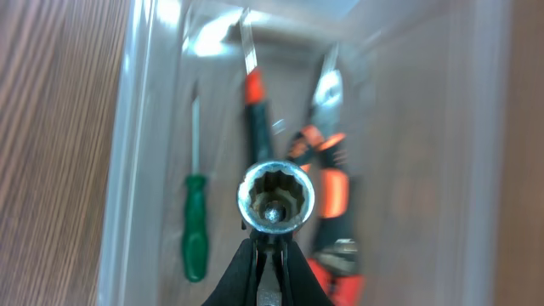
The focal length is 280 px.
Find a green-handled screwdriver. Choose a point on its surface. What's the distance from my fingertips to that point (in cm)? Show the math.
Where the fingertips would meet: pixel (268, 253), depth ≈ 9.5 cm
Green-handled screwdriver: pixel (195, 238), depth ≈ 19.6 cm
Ahead = object depth − fingertip depth = 19.6 − 9.5 = 10.1 cm
Right of the fingertips ≈ -5.2 cm
Down from the fingertips ≈ 2.7 cm
Straight-line distance = √(ahead² + right² + down²) = √(10.1² + (-5.2)² + 2.7²) = 11.7 cm
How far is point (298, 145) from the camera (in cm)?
21.9
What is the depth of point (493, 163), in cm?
29.2
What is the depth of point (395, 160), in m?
0.256
